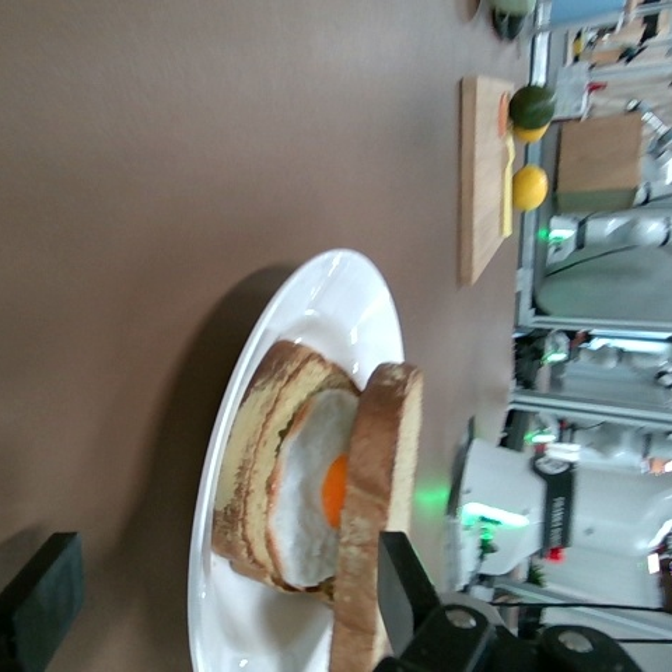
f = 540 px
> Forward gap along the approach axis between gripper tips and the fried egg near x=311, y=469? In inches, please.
about 2.8 in
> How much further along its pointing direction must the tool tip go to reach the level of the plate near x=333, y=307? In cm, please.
about 11.4 cm
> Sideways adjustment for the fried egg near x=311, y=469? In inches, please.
right 1.2 in
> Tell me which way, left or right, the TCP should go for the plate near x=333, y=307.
right
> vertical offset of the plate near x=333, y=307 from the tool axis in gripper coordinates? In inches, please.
up 2.8 in
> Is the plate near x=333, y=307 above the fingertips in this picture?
yes
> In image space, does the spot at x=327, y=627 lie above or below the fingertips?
below
